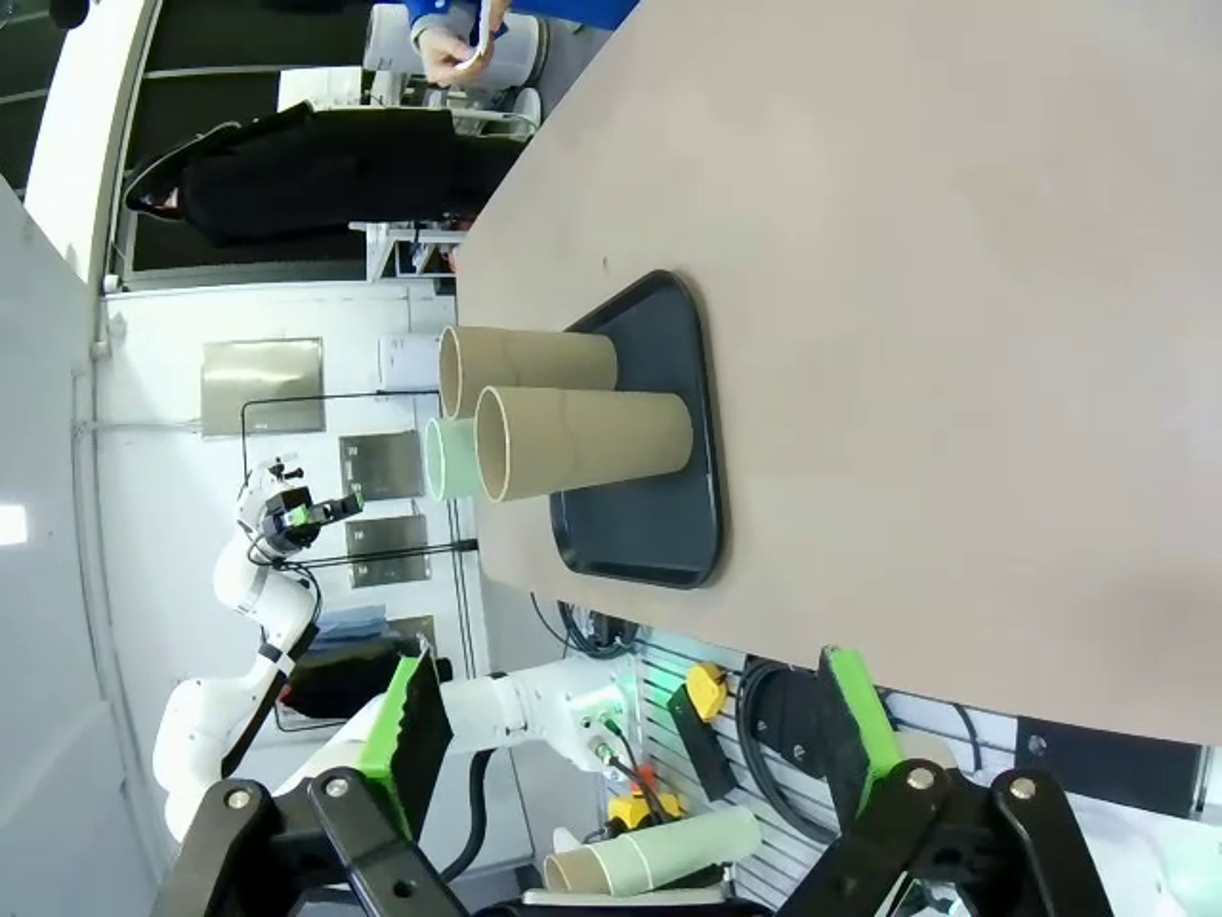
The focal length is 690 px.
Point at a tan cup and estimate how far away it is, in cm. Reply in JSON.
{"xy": [482, 358], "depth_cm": 58.1}
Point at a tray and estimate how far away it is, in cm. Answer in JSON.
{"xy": [646, 530], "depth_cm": 62.4}
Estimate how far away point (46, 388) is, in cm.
257.5
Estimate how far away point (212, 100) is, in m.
3.718
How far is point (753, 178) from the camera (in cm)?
45.0
